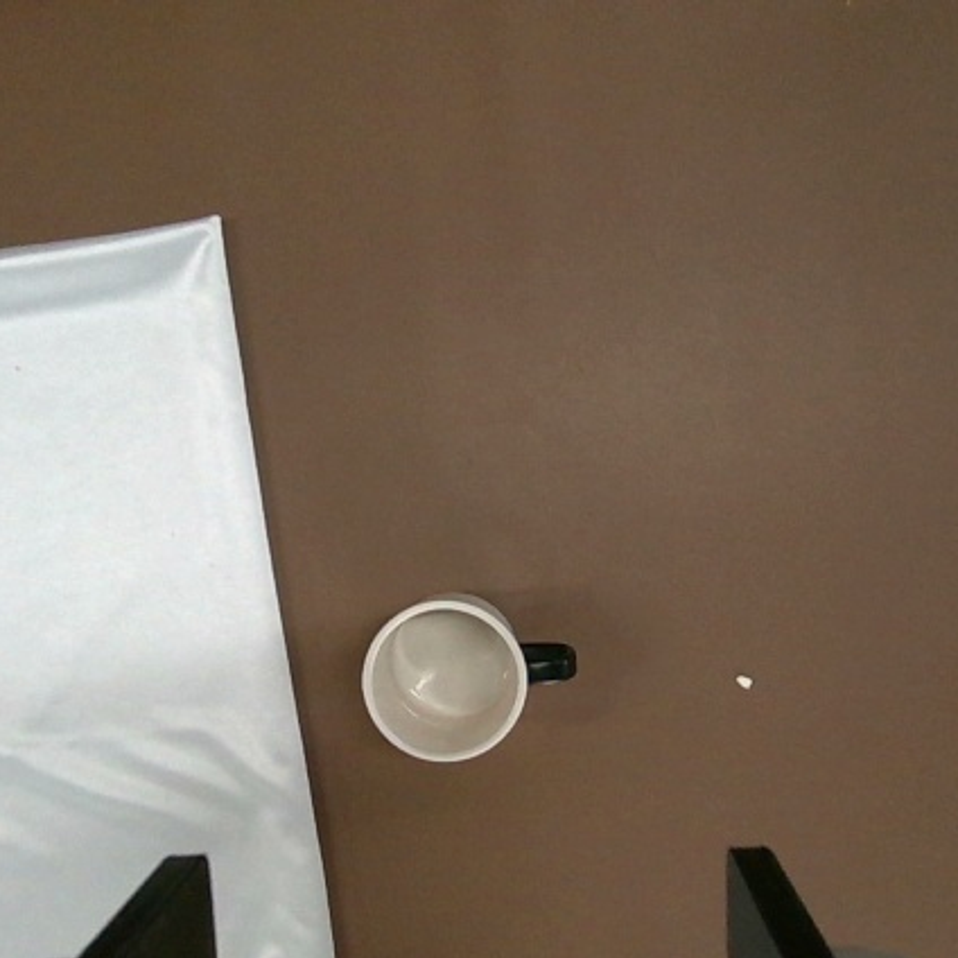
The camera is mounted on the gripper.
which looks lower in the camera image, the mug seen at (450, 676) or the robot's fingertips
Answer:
The robot's fingertips
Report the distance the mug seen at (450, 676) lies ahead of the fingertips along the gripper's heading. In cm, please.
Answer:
41.3 cm
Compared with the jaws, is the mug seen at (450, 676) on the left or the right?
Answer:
Left
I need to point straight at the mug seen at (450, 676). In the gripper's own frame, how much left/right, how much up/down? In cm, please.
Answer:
3.8 cm to the left, 7.6 cm down
